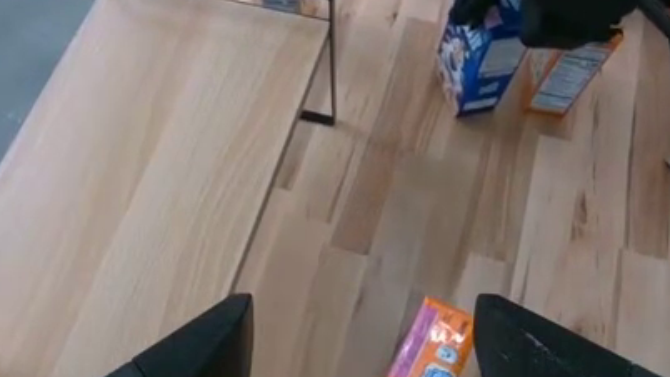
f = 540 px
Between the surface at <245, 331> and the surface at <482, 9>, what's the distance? 39.0 cm
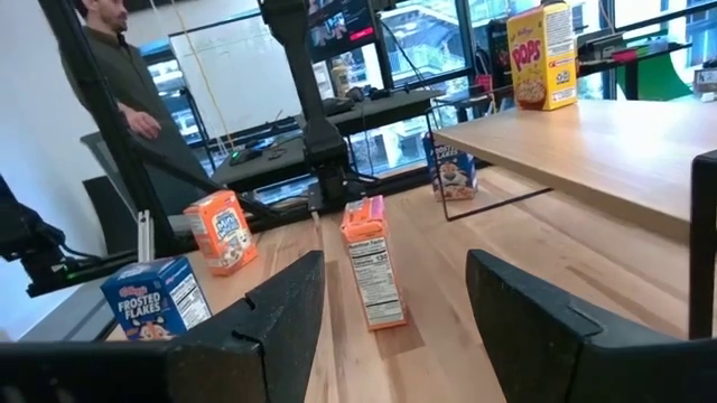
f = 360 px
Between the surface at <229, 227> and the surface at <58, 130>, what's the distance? 283.4 cm
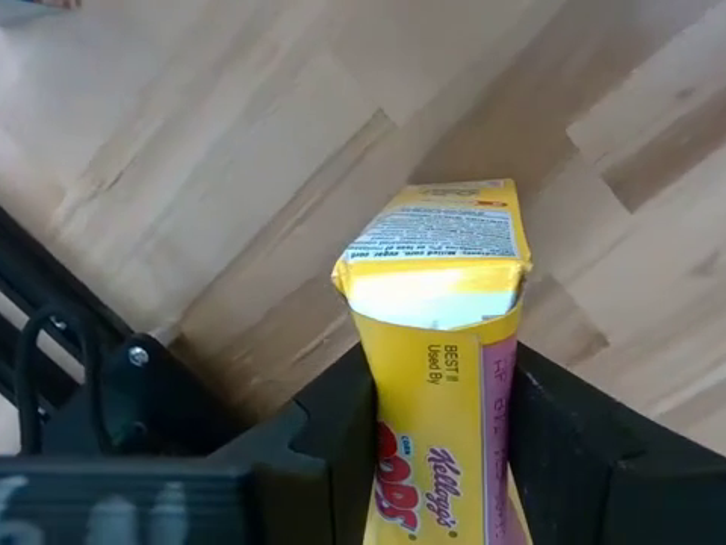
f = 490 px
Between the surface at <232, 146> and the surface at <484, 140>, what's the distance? 10.9 cm
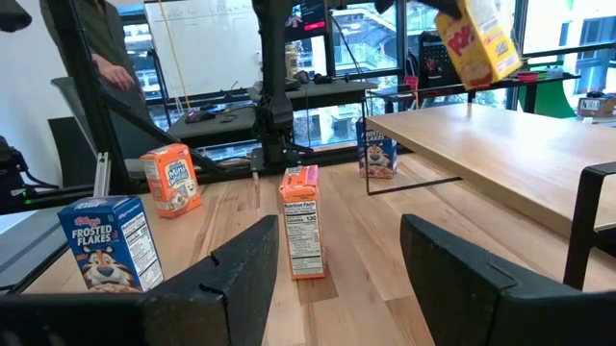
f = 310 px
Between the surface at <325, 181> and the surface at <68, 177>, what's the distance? 264.8 cm
